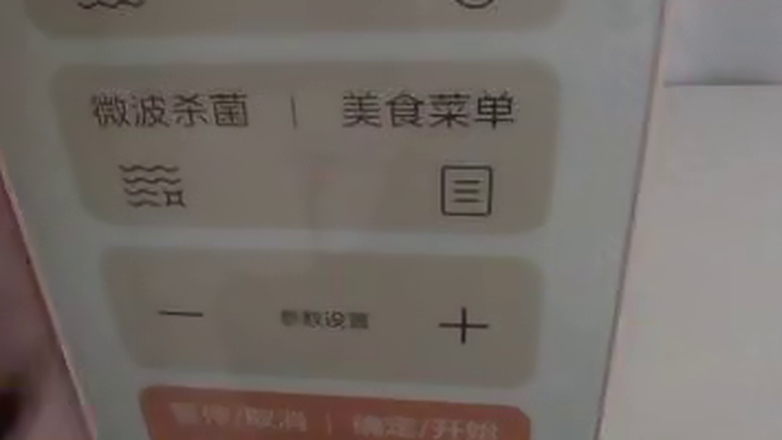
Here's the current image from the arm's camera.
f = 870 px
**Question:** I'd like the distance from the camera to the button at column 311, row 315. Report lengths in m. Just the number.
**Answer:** 0.119

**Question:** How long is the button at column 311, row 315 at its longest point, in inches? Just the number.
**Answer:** 2.3

